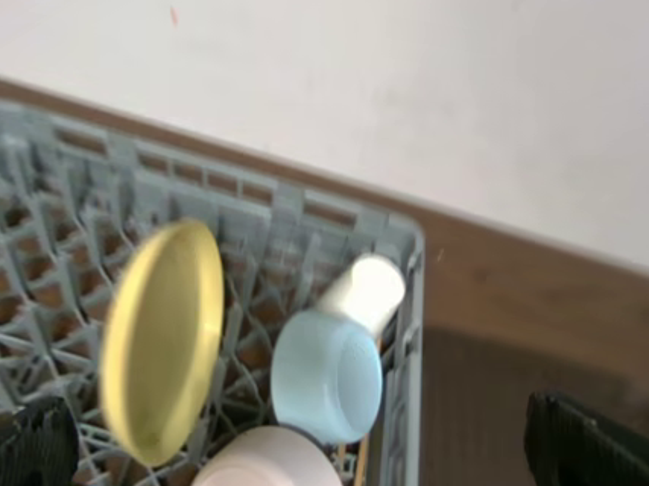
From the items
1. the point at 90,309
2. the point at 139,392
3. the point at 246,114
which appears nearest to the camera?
the point at 139,392

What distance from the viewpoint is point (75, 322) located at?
1.539 ft

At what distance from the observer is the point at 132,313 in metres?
0.296

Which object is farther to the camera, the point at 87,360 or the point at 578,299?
the point at 578,299

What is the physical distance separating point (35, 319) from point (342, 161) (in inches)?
17.00

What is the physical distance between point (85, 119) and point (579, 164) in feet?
2.172

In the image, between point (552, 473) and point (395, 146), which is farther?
point (395, 146)

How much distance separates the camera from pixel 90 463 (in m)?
0.386

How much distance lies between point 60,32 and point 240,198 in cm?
33.6

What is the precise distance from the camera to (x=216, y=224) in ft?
1.854

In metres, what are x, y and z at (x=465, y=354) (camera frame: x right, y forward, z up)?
(0.159, 0.568, -0.127)

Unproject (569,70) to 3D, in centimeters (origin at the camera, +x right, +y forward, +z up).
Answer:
(27.1, 56.2, 19.2)

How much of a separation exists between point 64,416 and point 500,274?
653mm

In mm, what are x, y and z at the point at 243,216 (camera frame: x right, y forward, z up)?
(-94, 567, 31)

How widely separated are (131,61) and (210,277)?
35.3 centimetres

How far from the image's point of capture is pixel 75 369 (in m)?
0.439

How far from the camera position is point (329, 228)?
565 millimetres

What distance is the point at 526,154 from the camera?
64.5 cm

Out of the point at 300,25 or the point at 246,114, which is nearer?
the point at 300,25

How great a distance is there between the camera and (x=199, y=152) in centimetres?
68.5

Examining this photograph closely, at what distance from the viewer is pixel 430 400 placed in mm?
522

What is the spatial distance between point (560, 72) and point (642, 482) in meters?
0.588

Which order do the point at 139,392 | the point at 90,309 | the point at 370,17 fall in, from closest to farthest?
the point at 139,392 < the point at 90,309 < the point at 370,17
